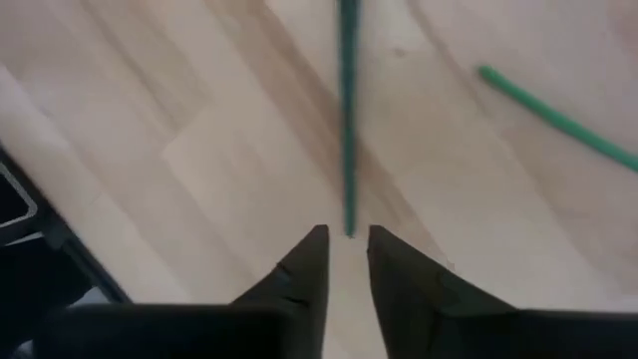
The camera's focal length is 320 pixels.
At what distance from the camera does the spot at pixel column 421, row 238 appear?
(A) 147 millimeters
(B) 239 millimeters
A
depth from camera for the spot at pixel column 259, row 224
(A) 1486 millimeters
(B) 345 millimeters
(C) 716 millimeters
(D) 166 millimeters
D
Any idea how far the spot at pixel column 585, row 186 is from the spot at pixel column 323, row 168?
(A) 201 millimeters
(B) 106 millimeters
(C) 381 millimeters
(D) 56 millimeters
B
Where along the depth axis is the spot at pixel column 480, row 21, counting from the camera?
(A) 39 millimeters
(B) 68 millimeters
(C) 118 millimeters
C
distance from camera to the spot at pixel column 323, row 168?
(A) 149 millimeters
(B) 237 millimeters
A
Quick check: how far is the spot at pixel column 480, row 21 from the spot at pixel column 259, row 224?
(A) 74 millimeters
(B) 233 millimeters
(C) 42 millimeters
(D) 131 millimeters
D
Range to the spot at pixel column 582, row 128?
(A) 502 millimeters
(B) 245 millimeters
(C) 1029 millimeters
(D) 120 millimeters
D
